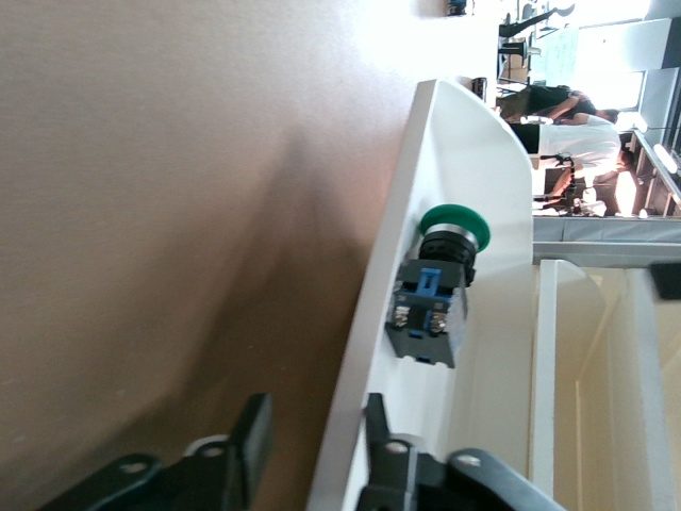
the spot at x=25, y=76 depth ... 11.7 centimetres.
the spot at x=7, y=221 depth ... 11.5 centimetres.
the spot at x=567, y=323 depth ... 39.4 centimetres.
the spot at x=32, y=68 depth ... 11.8 centimetres.
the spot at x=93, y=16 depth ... 13.3 centimetres.
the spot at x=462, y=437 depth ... 29.6 centimetres.
